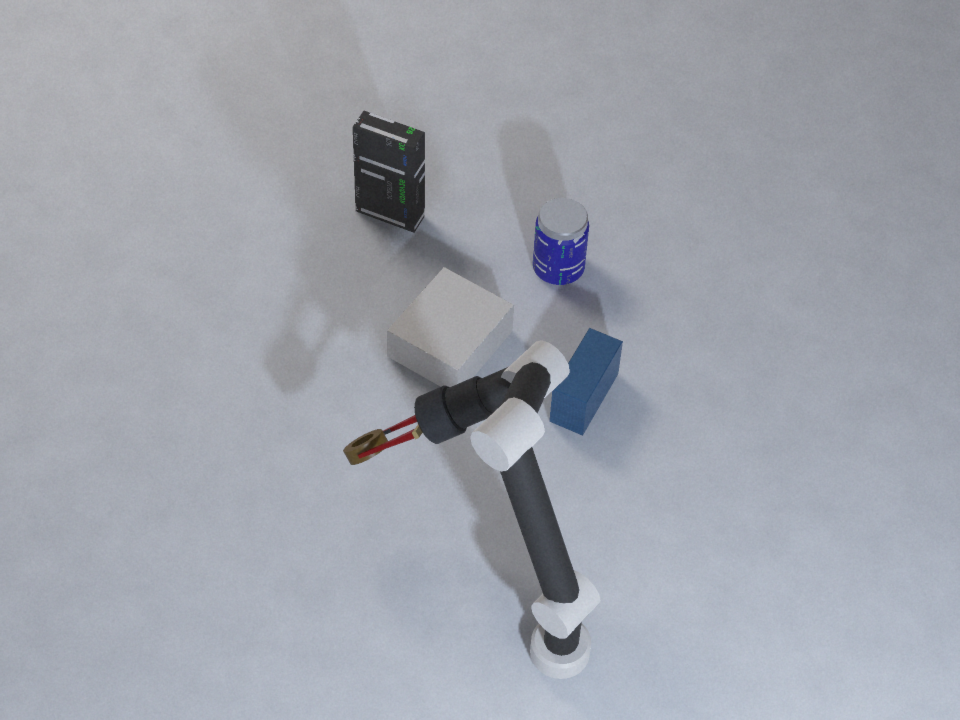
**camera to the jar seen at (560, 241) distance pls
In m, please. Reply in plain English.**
In camera coordinates, the jar seen at (560, 241) has a depth of 2.75 meters.

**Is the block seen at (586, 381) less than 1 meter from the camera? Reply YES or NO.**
NO.

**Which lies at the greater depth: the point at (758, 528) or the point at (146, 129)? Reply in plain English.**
Given the point at (758, 528) and the point at (146, 129), the farther one from the lens is the point at (146, 129).

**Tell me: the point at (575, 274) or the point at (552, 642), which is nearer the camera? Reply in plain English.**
Looking at the point at (575, 274) and the point at (552, 642), what sits nearer the lens is the point at (552, 642).

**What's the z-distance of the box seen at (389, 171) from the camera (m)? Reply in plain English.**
Looking through the camera, the box seen at (389, 171) is about 2.79 meters away.

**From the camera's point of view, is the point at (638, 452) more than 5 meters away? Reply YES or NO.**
NO.

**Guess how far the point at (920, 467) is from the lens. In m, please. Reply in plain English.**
The point at (920, 467) lies at roughly 2.66 meters from the camera.

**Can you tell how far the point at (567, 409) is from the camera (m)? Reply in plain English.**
Along the camera's viewing axis, the point at (567, 409) is 2.64 meters out.

